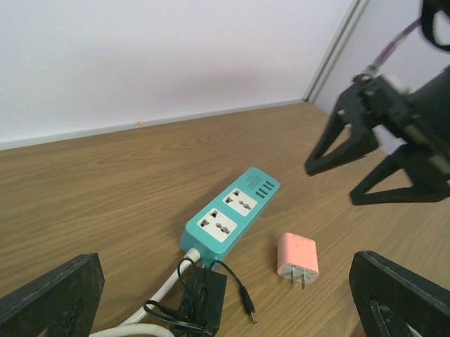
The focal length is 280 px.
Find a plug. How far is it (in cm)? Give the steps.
Pixel: (297, 256)
Edge pixels: (298, 235), (298, 281)
Span in pixels = 281 - 235 = 46 px
Actual span: about 5.0 cm
Distance from the camera = focal length * actual span / span in pixels = 280 * 5.0 / 46 = 30.4 cm
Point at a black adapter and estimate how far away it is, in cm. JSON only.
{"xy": [200, 295], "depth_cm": 20.7}
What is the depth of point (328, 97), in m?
0.78
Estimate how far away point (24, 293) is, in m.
0.07
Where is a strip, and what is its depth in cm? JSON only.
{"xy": [232, 214], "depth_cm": 31.1}
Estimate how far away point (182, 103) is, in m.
0.51
